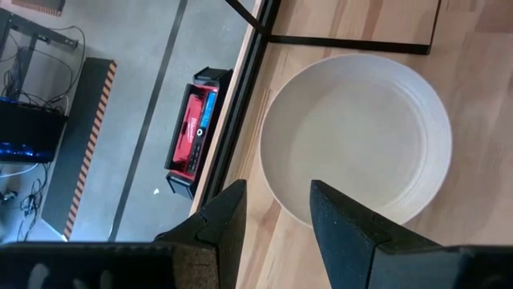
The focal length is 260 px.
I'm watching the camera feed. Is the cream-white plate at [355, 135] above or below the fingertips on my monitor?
above
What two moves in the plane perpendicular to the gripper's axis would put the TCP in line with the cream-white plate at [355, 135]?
right: 10.2 centimetres / down: 3.5 centimetres
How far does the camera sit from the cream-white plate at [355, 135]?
30.2 centimetres
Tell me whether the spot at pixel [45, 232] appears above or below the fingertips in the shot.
below
